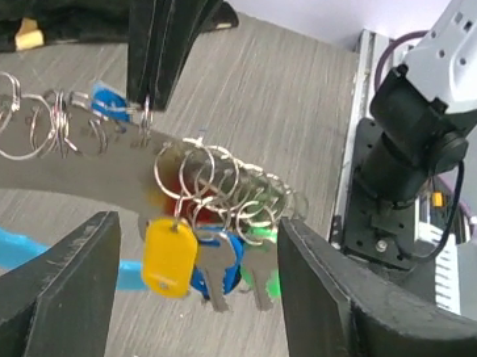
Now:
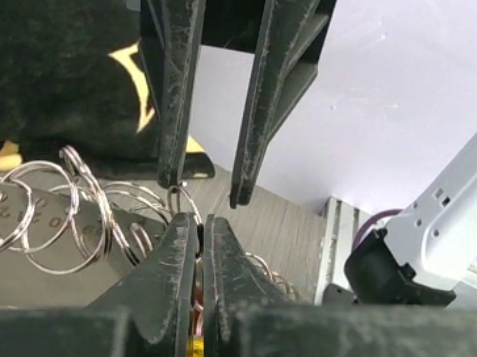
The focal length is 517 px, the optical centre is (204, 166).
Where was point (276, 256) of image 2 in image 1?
[307, 98]
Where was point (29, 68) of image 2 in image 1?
out of view
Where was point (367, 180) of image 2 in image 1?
[401, 7]
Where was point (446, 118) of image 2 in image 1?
out of view
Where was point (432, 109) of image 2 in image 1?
out of view
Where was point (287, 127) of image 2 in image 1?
out of view
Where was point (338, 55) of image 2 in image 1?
out of view
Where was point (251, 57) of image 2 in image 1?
out of view
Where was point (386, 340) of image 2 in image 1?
on the gripper
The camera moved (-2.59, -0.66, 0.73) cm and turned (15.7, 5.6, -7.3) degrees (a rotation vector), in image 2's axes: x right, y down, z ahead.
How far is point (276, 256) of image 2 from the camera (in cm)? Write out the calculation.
Same point in image 1: (307, 98)
Lens distortion: small
With the camera's turn undone = (307, 98) rotated by (-15.7, -5.6, 7.3) degrees = (254, 251)
Shift in x = 254 - 276 = -22 px
Pixels from centre = 254 - 204 = 50 px
Depth = (focal length * move right - pixels from centre * move ahead) / shift = (517 * (-2.59) - 50 * 0.73) / (-22) = (-1339.03 - 36.5) / (-22) = -1375.53 / (-22) = 62.5 cm
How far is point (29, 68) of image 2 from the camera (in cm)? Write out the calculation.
Same point in image 1: out of view, so can't triangulate
Depth by eye ≈ 51.6 cm
